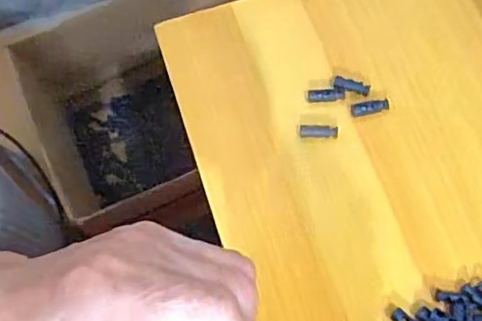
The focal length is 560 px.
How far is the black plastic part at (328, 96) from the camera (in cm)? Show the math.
Opposite edges: (306, 96), (345, 94)
Real size ≈ 2.5 cm
Size in pixels = sqrt((345 - 306)^2 + (96 - 94)^2) = 39 px
Depth = focal length * real size / size in pixels = 560 * 2.5 / 39 = 35.9 cm
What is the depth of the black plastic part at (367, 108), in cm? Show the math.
Opposite edges: (350, 111), (389, 103)
Real size ≈ 2.5 cm
Size in pixels = sqrt((389 - 350)^2 + (111 - 103)^2) = 40 px
Depth = focal length * real size / size in pixels = 560 * 2.5 / 40 = 35.0 cm
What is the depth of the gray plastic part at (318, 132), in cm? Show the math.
Opposite edges: (298, 131), (338, 131)
Real size ≈ 2.5 cm
Size in pixels = 338 - 298 = 40 px
Depth = focal length * real size / size in pixels = 560 * 2.5 / 40 = 35.0 cm
